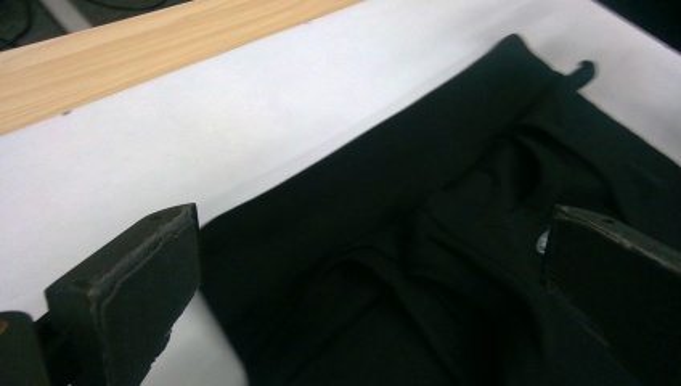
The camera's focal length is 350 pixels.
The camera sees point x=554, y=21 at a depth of 417 mm.
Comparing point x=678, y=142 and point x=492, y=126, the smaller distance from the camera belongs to point x=492, y=126.
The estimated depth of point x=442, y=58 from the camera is 329 mm.
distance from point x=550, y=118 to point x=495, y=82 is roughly 57 mm
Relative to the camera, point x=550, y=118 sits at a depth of 309 mm.
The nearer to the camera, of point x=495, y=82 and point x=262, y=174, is point x=262, y=174.
